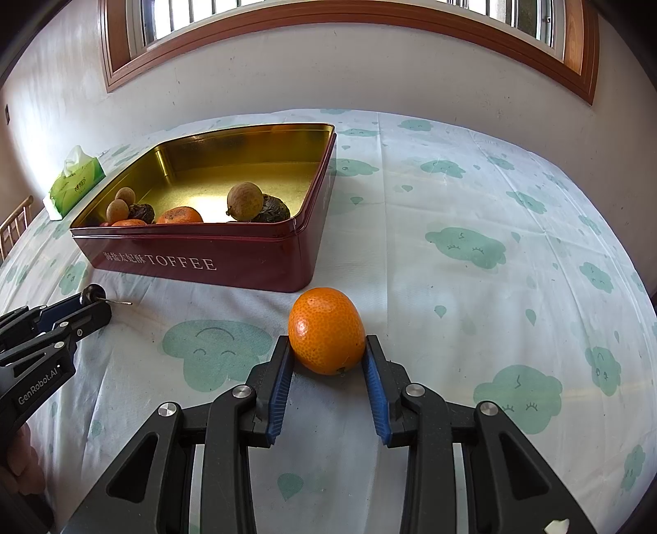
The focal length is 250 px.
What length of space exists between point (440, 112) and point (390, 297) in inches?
22.53

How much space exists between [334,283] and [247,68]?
2.128 ft

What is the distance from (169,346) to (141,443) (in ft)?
0.301

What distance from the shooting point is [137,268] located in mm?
158

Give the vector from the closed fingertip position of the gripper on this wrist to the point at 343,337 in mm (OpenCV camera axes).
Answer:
(5, -13, -28)

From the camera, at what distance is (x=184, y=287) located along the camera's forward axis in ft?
0.513

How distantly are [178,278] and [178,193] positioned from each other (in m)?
0.145

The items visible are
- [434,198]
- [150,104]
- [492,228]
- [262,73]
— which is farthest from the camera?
[150,104]

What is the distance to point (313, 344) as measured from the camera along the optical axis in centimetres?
10.1

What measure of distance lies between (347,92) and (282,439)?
2.130 feet

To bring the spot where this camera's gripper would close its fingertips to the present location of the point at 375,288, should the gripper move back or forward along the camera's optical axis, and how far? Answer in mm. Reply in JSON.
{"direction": "forward", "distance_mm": 24}

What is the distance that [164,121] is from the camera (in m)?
0.574

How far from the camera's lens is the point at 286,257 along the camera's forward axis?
0.132 meters

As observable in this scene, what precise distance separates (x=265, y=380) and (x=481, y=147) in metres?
0.471

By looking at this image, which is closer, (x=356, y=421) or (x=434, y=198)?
(x=356, y=421)

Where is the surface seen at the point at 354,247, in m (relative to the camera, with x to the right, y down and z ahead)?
(0.019, -0.022, 0.177)

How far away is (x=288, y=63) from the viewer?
1.443ft

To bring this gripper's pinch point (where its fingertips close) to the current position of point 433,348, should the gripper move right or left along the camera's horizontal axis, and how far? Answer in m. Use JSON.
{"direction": "right", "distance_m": 0.058}

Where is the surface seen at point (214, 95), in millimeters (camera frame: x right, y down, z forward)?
(-312, -510, 514)

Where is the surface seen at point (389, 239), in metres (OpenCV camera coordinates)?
(0.047, -0.029, 0.182)

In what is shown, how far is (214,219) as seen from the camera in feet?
0.674

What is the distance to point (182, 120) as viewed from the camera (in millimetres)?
571

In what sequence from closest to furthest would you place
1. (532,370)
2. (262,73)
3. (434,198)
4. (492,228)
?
(532,370), (492,228), (434,198), (262,73)

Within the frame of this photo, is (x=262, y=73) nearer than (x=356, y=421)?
No

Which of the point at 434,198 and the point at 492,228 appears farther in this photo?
the point at 434,198

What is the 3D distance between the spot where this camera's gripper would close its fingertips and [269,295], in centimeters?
5.0

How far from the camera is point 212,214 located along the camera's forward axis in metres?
0.210
